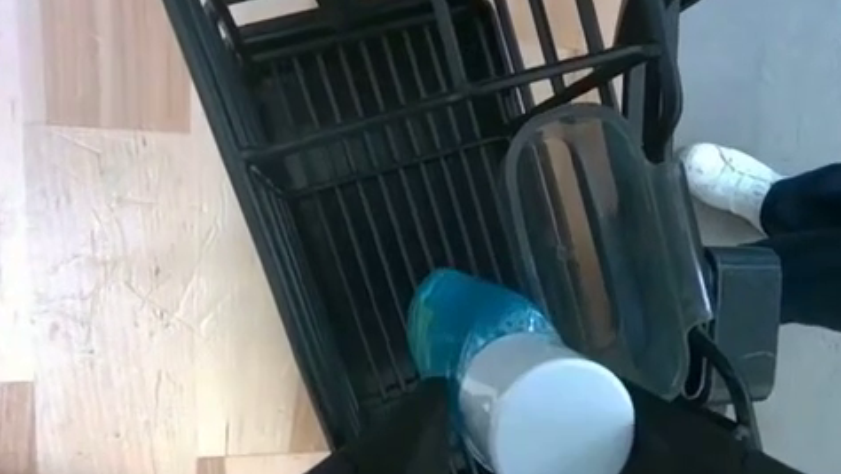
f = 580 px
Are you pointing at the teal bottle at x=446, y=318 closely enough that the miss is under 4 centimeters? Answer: Yes.
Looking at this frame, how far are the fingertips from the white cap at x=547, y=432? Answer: approx 30 millimeters
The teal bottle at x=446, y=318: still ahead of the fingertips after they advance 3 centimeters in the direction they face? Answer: No.
